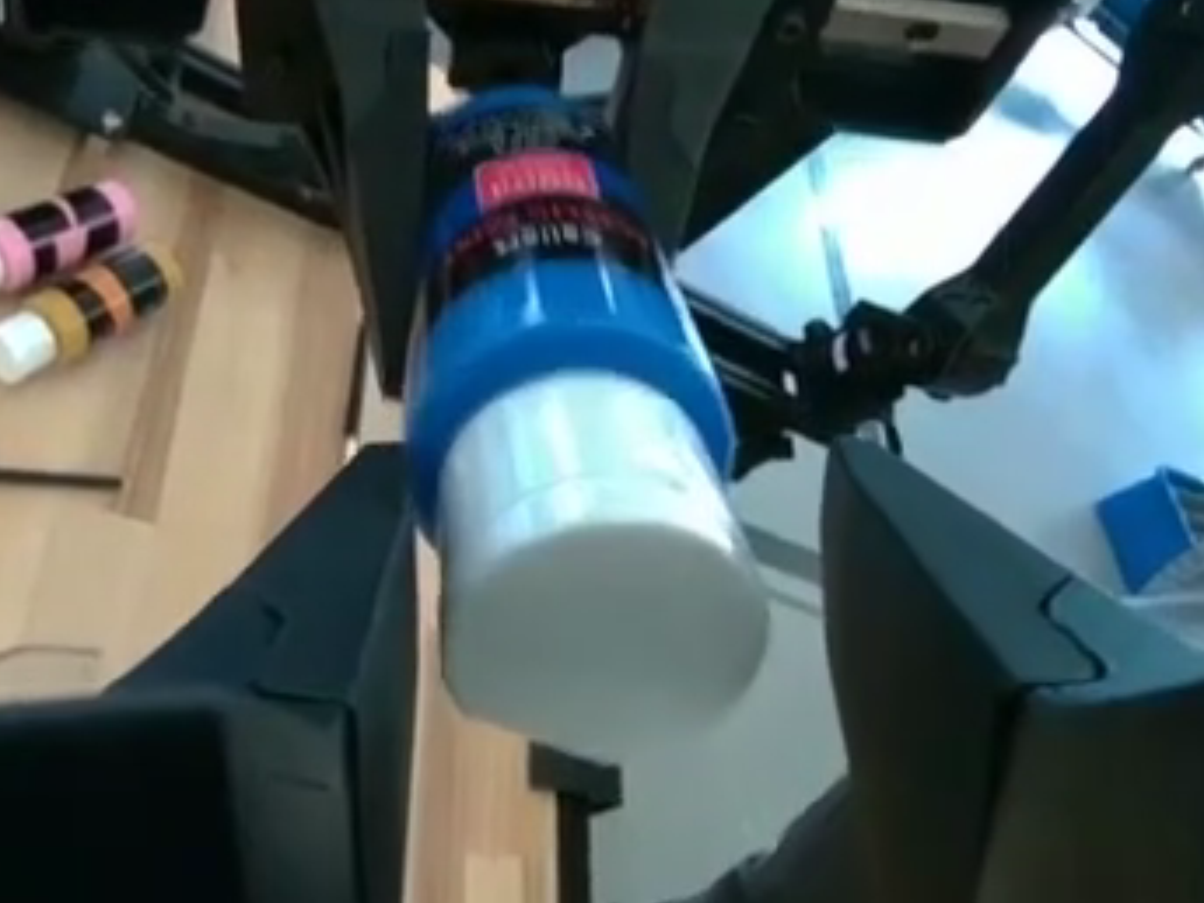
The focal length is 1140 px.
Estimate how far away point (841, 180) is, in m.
2.991
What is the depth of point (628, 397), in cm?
9.8
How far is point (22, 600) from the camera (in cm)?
47.0
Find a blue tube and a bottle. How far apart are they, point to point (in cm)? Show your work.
Blue tube: at (547, 299), depth ≈ 10.7 cm
Bottle: at (572, 442), depth ≈ 9.3 cm
Offset across the image ≈ 1.2 cm
Depth offset = 10.7 − 9.3 = 1.4 cm
Total distance = √(offset across the image² + depth offset²) = √(1.2² + 1.4²) = 1.8 cm
